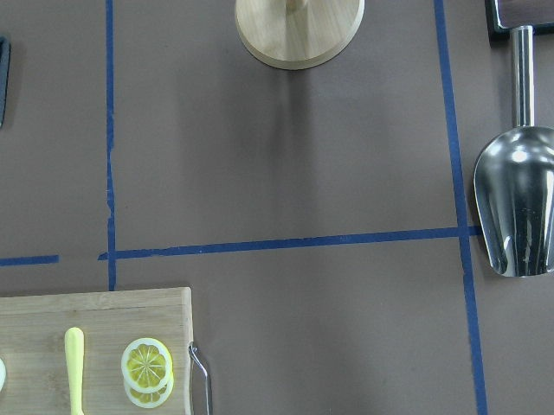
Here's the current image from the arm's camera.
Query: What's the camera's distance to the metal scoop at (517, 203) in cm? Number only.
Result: 38.5
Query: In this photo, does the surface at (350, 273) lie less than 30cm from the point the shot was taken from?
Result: No.
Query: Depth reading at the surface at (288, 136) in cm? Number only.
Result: 46.1
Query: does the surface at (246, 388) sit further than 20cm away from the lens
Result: Yes.
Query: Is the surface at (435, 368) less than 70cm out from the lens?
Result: Yes.
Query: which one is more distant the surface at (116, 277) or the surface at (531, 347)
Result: surface at (116, 277)
